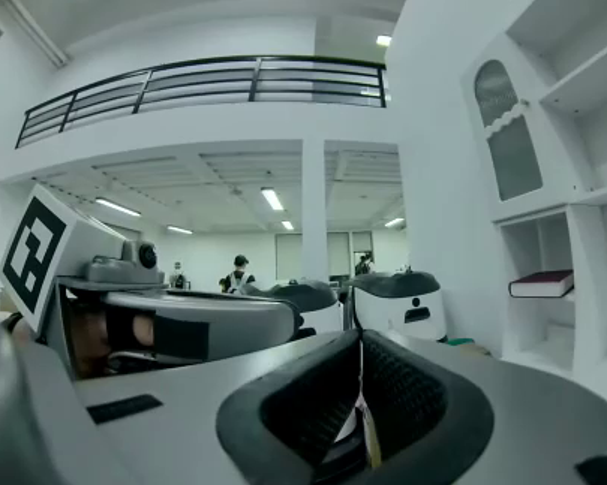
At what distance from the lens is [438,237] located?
138.7 cm

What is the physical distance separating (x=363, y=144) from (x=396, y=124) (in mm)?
434

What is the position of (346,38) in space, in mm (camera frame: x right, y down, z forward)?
(500, -3233, 2752)

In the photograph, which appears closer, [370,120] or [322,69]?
[370,120]

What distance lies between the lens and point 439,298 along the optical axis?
1.156 meters

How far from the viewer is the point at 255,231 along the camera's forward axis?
544.8 cm

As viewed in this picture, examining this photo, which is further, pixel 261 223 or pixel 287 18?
pixel 261 223

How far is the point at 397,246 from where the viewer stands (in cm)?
497.6

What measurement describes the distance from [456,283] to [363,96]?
232.6 centimetres

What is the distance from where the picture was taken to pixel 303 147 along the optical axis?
2071 mm

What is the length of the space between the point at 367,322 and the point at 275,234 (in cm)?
434.8

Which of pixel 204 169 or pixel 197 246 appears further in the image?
pixel 197 246

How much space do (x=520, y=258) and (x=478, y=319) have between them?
56.3 cm

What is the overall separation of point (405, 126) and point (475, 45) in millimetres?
1101

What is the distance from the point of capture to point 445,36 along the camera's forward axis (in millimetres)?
960

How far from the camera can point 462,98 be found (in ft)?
3.115

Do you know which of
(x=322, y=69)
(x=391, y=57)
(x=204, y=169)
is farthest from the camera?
(x=204, y=169)

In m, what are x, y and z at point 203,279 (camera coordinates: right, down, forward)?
(-2.395, 0.873, 5.428)

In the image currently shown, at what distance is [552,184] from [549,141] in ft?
0.402

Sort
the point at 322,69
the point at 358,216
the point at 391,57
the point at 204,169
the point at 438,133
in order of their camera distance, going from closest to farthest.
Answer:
the point at 438,133 → the point at 391,57 → the point at 322,69 → the point at 204,169 → the point at 358,216

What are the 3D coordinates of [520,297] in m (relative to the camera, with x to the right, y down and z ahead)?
(0.604, 0.176, 0.452)

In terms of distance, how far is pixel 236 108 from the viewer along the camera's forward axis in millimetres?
2141

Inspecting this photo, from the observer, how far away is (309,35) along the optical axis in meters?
2.551
